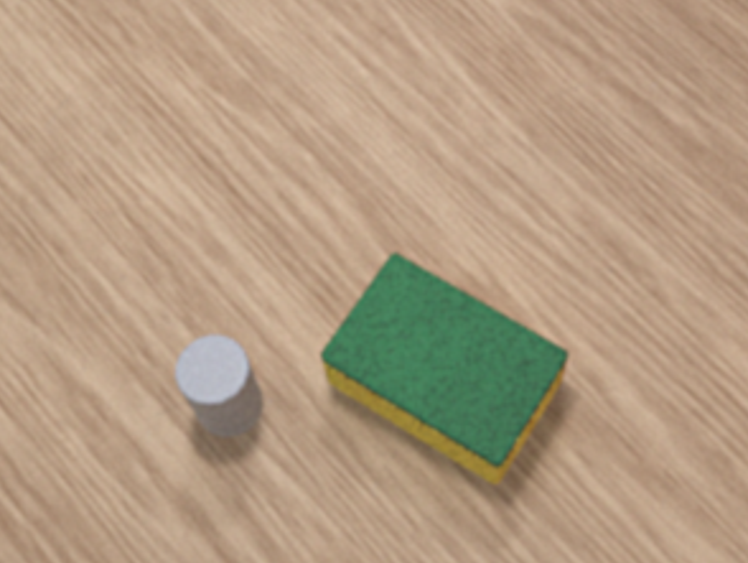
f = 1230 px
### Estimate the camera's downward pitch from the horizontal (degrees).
66 degrees

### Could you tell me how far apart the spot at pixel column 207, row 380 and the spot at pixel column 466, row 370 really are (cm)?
11.1cm

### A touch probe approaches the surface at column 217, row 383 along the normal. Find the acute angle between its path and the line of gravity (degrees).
1 degree

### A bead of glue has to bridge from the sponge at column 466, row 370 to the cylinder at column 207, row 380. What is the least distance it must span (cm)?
3.0cm

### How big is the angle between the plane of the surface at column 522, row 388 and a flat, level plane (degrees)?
0 degrees

